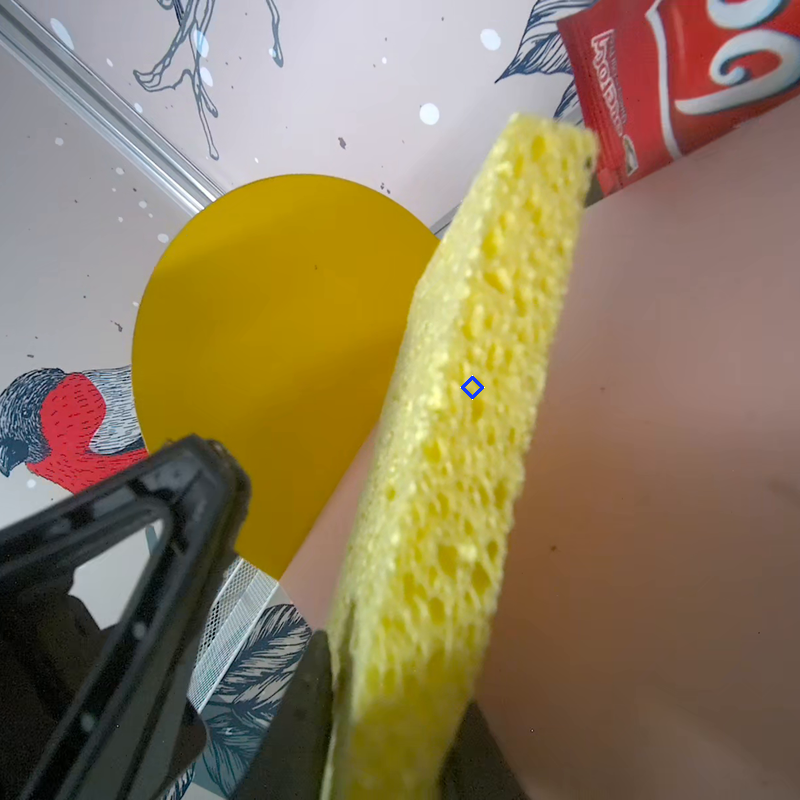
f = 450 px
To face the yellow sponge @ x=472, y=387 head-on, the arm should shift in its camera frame up.
